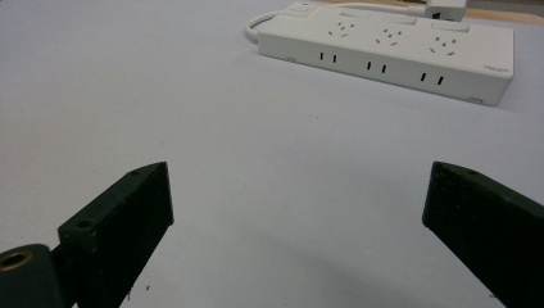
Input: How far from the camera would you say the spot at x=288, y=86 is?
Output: Roughly 245 mm
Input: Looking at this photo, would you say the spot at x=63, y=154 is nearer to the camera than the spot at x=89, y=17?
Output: Yes
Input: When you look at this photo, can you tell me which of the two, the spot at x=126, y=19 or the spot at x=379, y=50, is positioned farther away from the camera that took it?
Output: The spot at x=126, y=19
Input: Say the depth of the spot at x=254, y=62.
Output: Roughly 279 mm
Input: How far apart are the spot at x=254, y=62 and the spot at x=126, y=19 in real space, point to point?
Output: Roughly 237 mm
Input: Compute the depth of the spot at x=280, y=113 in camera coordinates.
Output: Roughly 220 mm
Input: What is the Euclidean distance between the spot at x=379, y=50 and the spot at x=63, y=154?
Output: Roughly 259 mm
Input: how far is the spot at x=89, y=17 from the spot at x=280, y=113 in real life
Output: Roughly 371 mm
